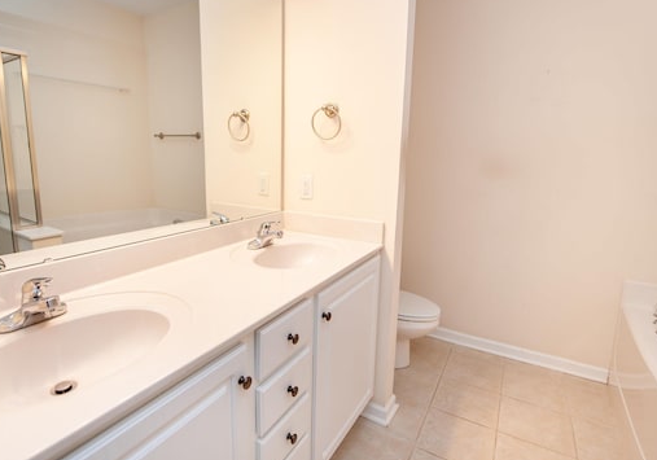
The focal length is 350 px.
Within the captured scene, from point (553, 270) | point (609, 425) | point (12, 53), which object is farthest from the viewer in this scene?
point (553, 270)

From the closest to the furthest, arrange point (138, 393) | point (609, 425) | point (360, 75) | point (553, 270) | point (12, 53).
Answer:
point (138, 393), point (12, 53), point (360, 75), point (609, 425), point (553, 270)

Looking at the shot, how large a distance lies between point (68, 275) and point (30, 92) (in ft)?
1.69

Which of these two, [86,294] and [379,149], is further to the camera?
[379,149]

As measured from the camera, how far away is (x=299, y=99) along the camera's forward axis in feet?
5.44

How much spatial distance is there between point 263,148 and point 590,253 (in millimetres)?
1843

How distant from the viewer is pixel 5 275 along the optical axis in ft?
2.78

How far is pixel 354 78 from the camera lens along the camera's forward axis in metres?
1.50

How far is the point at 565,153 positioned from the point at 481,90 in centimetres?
58

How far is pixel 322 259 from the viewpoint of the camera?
4.91 ft

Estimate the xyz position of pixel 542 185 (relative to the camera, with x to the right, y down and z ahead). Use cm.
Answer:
(120, -26, 203)

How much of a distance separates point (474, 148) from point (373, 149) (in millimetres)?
943

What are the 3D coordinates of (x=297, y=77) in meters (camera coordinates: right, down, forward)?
(-0.15, -0.74, 1.64)

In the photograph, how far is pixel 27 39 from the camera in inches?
34.6

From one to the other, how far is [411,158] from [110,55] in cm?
180

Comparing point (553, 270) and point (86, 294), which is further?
point (553, 270)

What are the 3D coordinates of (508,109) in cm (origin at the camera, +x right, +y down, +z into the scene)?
(103, -70, 203)

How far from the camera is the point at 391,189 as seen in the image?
1.52m

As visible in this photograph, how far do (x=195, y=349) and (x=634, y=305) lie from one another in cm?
220

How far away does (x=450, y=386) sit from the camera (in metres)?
2.00

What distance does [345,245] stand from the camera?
1544mm

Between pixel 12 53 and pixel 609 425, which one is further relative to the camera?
pixel 609 425

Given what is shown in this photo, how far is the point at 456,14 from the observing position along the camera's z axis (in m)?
2.06
